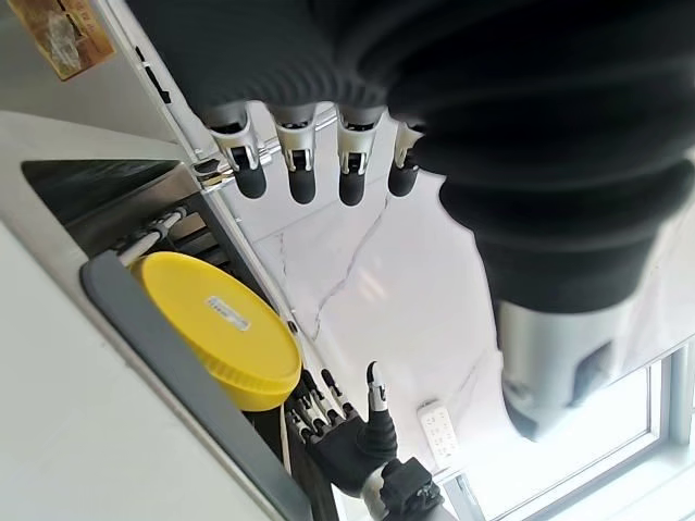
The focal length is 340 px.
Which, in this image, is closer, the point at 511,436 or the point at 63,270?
the point at 63,270

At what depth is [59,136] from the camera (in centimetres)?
18.0

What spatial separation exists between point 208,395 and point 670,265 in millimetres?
1141

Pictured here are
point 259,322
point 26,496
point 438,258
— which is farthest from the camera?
point 438,258

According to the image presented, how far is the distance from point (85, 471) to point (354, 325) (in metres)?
0.661

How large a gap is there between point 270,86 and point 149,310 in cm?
14.2

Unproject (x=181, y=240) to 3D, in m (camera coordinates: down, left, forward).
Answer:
(-0.026, 0.226, 0.467)

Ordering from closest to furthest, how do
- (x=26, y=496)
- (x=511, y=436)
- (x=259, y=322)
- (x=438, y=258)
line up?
(x=26, y=496), (x=259, y=322), (x=438, y=258), (x=511, y=436)

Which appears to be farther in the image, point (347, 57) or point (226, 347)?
point (226, 347)

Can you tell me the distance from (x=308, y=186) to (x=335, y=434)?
11.14 inches

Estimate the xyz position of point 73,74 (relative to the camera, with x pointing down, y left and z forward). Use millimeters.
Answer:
(-228, 337, 435)

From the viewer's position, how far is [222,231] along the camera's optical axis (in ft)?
1.531

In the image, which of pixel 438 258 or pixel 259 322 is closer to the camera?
pixel 259 322

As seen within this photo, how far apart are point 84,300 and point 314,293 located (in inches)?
22.50

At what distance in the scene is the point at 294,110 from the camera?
0.369 feet

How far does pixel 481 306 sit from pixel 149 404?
78.6 cm

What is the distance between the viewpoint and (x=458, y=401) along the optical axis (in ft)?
2.900

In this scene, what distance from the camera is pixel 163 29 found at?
2.69 inches

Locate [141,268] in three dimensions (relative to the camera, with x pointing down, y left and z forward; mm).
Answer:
(7, 180, 301)

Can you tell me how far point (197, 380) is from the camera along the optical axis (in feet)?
0.621

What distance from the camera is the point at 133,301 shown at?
0.166 m

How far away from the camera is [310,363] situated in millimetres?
629

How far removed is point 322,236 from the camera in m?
0.681
